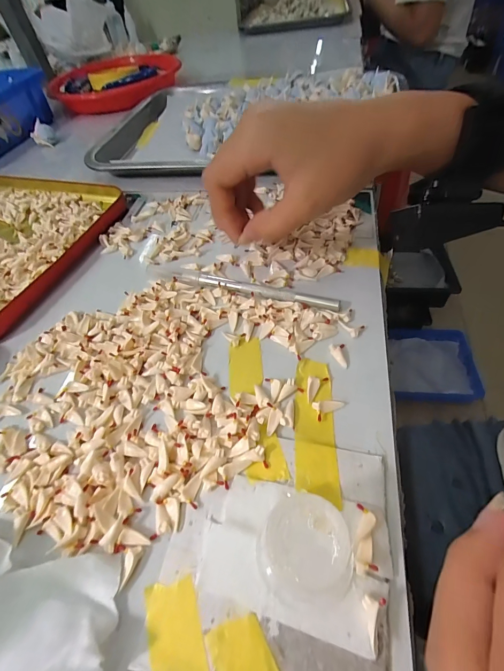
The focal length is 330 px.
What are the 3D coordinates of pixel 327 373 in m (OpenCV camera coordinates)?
(0.043, 0.022, 0.191)

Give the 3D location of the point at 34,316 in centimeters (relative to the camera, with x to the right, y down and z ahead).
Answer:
(-16.7, -1.5, 25.4)

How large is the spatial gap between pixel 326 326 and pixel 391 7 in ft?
3.70

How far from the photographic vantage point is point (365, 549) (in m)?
0.13

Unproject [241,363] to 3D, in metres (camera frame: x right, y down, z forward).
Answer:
(-0.007, 0.017, 0.205)

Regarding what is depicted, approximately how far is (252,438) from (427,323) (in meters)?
1.04

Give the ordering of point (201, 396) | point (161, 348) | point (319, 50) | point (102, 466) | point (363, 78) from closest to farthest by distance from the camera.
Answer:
point (102, 466) → point (201, 396) → point (161, 348) → point (363, 78) → point (319, 50)

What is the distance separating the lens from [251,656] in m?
0.12

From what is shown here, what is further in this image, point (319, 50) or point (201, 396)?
point (319, 50)

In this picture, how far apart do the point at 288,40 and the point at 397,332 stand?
82.8 centimetres

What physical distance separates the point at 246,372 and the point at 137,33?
103.6 cm

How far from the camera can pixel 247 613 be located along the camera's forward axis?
0.416 ft

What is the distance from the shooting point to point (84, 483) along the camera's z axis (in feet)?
0.53

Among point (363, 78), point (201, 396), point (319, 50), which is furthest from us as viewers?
point (319, 50)

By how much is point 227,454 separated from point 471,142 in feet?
0.73

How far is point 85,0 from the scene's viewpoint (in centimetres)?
59.1

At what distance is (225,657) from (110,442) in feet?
0.35

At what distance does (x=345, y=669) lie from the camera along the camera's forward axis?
116 mm

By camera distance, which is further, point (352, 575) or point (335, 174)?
point (335, 174)

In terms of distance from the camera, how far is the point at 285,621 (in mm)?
122

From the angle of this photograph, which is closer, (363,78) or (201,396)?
(201,396)

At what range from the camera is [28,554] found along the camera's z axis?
0.500 feet

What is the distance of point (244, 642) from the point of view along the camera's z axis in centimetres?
12.2
